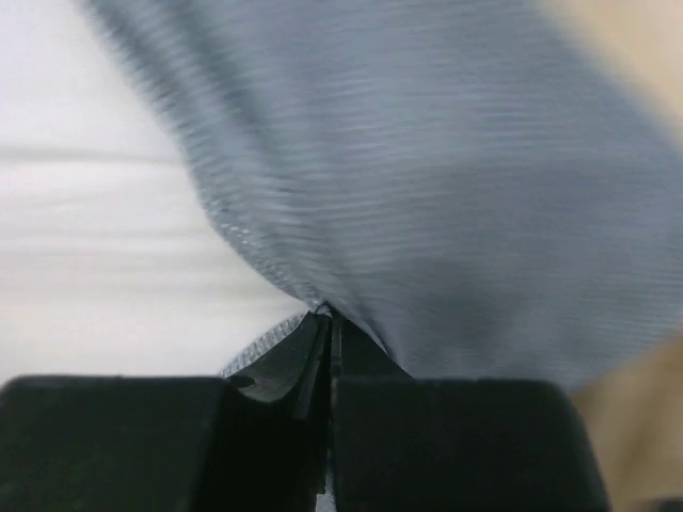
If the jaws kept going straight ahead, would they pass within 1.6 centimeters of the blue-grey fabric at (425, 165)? No.
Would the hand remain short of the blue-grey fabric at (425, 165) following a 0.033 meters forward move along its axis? Yes.
